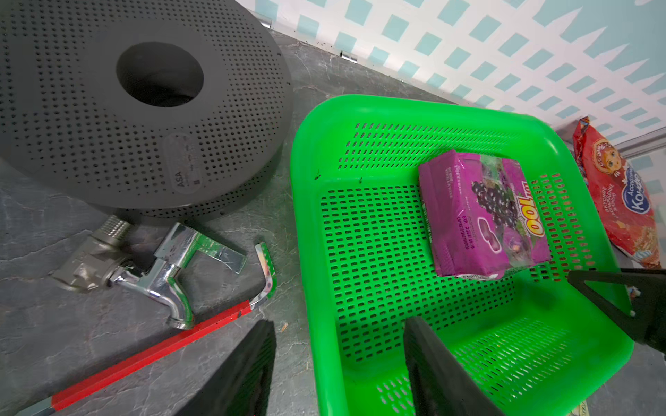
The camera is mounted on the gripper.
[INFO] tool tip to the dark perforated disc at [160, 129] along axis: 11.0 cm
[INFO] lateral correction for the purple candy pack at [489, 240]: right
[INFO] jaw tips to the chrome tap at [98, 266] forward along the gripper's pointing direction: 7.0 cm
[INFO] in-plane offset from the tool axis to the dark perforated disc at [160, 129]: left by 12.7 cm, up by 5.6 cm
[INFO] the chrome tap at [98, 266] left-right relation to gripper: left
[INFO] fingertip plane to the purple candy pack: 15.0 cm
